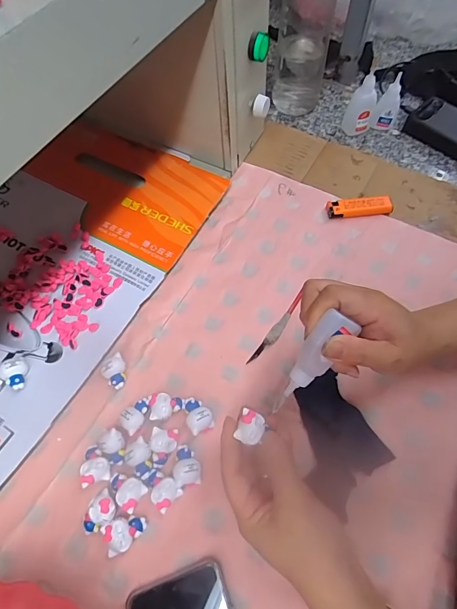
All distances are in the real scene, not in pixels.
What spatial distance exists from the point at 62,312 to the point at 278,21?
27.48 inches

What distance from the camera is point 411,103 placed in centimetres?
60.7

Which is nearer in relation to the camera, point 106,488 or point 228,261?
point 106,488

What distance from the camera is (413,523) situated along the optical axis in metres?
0.326

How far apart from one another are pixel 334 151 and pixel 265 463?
0.450m

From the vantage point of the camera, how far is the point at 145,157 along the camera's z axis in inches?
20.66

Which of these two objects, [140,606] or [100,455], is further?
[100,455]

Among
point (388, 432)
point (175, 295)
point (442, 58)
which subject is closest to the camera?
point (388, 432)

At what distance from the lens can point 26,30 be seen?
0.207m

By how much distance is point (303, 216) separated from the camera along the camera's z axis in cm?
48.9

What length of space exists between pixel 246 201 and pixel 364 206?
151 millimetres

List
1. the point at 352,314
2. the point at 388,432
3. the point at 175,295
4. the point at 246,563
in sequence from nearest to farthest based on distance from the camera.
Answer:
the point at 352,314
the point at 246,563
the point at 388,432
the point at 175,295

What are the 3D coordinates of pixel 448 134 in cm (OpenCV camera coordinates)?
(30.9, -23.9, 53.2)

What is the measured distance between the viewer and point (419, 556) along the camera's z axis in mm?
314

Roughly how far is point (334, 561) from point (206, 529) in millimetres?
123

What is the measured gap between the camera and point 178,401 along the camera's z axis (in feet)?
1.225

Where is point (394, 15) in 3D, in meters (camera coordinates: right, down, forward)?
(0.279, -0.486, 0.639)

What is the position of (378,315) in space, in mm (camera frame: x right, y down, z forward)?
(109, 8, 276)

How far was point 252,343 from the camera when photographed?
41.2cm

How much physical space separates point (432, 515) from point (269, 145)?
1.615 feet

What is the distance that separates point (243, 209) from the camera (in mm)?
500

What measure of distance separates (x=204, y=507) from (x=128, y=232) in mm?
319

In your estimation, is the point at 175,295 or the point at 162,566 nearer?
the point at 162,566
